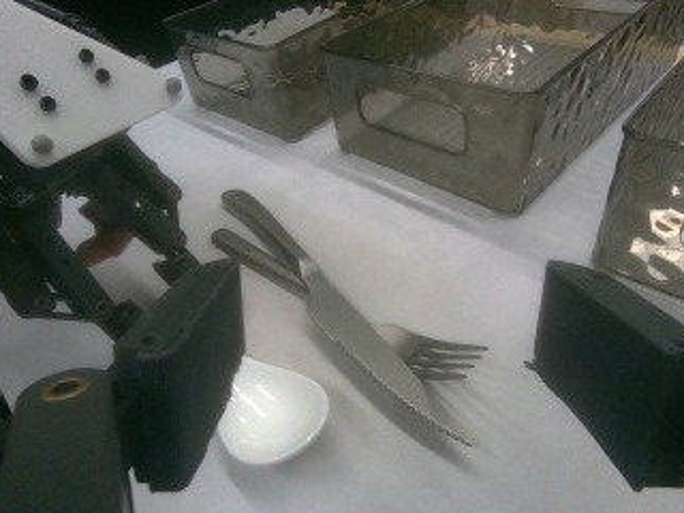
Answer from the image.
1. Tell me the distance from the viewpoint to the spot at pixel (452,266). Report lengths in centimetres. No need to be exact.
about 25 centimetres
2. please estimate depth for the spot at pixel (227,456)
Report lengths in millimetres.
about 193 millimetres
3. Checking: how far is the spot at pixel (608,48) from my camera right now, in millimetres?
about 262 millimetres
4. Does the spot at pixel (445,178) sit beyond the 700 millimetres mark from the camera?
no
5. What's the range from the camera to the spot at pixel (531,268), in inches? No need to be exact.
about 10 inches
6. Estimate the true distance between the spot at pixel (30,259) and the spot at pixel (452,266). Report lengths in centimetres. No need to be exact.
about 19 centimetres
